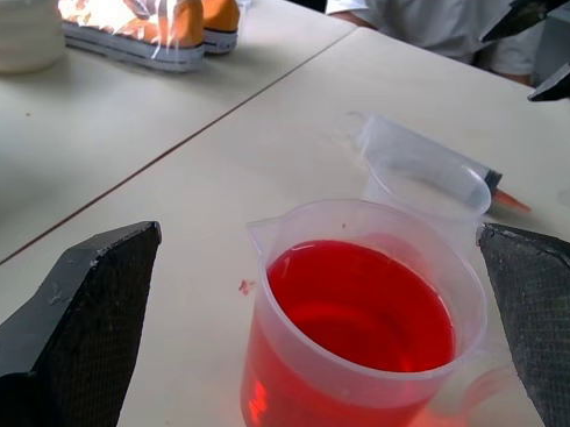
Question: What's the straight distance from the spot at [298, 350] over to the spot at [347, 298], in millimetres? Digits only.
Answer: 81

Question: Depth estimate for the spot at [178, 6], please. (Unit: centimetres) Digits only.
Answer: 47.2

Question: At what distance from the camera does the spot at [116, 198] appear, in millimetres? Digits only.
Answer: 343

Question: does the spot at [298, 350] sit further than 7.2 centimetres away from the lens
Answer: yes

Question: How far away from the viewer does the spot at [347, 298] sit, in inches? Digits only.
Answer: 9.4

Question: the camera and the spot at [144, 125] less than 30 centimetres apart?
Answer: no

